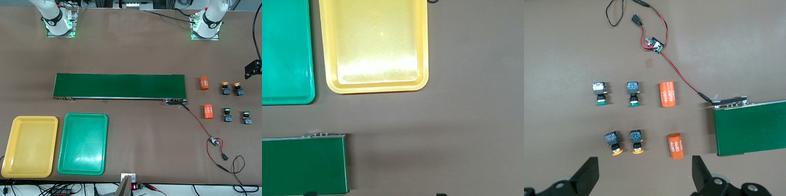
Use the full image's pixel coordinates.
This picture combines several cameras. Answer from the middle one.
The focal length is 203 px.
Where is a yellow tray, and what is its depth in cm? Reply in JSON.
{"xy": [375, 46], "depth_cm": 53.2}
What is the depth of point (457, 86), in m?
0.549
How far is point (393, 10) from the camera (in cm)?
51.8
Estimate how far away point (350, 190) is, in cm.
59.3
